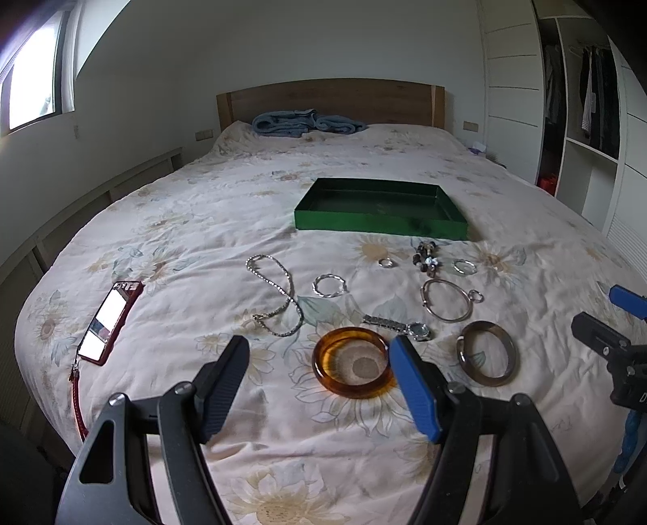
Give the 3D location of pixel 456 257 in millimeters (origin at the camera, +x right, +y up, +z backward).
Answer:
(210, 22, -340)

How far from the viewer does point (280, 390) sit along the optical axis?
0.661 ft

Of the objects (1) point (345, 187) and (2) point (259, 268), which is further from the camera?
(1) point (345, 187)

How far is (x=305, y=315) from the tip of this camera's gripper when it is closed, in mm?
145

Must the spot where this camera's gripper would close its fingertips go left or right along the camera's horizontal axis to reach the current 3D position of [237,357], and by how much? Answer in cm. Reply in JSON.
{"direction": "left", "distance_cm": 3.5}

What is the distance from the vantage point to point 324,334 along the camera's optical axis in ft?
0.82

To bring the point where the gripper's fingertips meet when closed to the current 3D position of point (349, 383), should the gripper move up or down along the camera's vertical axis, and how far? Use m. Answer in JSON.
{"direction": "down", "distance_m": 0.063}

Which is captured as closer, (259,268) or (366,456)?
(366,456)

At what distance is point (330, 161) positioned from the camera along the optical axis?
893mm

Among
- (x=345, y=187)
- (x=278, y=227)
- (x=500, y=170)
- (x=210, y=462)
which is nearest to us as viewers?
(x=210, y=462)

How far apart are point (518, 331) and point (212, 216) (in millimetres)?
595

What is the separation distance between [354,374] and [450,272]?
0.20 meters

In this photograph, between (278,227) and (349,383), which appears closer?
(349,383)

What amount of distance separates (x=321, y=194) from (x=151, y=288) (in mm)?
422

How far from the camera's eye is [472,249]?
1.157 ft

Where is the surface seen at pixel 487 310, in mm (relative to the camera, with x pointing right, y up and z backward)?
(204, -47, -251)

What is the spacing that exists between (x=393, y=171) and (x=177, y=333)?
0.76 meters

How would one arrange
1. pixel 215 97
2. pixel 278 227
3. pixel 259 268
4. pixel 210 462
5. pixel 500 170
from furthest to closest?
pixel 215 97 > pixel 500 170 > pixel 278 227 > pixel 259 268 > pixel 210 462

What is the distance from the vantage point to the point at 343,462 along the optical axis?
0.472ft

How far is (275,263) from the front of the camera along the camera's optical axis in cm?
35.2

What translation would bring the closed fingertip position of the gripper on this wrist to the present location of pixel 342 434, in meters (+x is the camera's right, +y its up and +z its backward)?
(0.018, -0.095, -0.036)

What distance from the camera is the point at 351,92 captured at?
1.54 m

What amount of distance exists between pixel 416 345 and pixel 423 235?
0.22 m

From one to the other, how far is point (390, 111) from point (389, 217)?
1751 millimetres

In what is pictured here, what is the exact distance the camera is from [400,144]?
1.28 m

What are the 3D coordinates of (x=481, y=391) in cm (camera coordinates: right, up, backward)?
(15.2, -11.2, -17.8)

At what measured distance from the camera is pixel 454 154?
1.10 m
